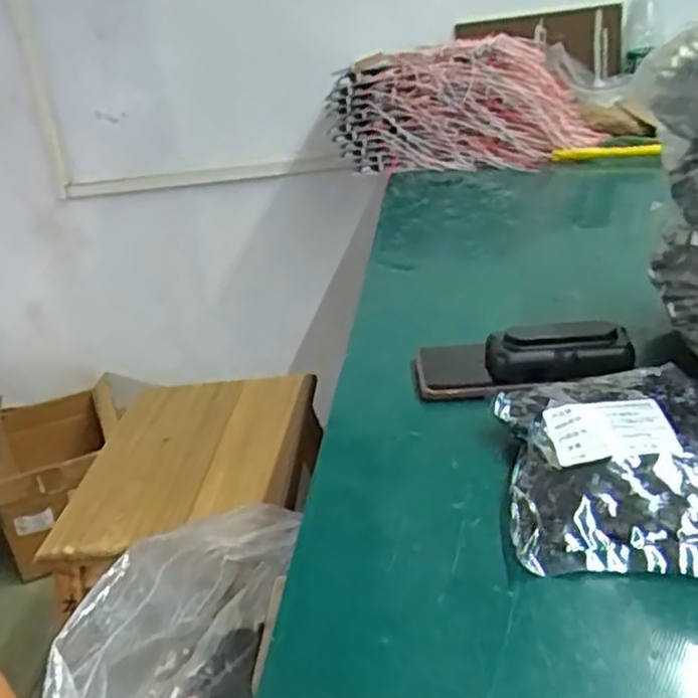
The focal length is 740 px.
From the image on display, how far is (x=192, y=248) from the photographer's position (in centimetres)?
157.5

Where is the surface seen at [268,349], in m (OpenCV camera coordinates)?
(-0.180, 0.001, 1.631)

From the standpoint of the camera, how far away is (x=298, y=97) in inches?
47.94

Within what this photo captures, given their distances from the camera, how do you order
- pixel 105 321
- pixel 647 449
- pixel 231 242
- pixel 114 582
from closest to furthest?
1. pixel 647 449
2. pixel 114 582
3. pixel 231 242
4. pixel 105 321

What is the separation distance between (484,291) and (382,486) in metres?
0.530

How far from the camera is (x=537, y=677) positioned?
0.333m

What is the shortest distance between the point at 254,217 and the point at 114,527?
0.821m

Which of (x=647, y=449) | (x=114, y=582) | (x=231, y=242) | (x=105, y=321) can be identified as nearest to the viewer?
(x=647, y=449)

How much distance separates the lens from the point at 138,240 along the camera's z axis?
159.9 centimetres

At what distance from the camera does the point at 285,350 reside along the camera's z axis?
5.290 ft

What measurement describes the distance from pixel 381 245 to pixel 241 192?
585mm

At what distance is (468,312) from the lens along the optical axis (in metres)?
0.956

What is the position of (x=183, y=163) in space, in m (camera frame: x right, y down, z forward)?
(-0.330, -0.370, 1.467)

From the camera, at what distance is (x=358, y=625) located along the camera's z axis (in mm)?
365

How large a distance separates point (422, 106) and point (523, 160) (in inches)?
6.92

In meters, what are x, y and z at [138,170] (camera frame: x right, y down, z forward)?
(-0.430, -0.365, 1.501)

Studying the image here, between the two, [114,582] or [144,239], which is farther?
[144,239]

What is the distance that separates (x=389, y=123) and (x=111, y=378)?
36.71 inches

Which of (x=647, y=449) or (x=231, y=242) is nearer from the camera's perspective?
(x=647, y=449)

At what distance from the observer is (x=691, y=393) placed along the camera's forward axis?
46.8cm

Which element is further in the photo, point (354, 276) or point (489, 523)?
point (354, 276)

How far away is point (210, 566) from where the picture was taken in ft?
2.373

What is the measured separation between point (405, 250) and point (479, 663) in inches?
25.21
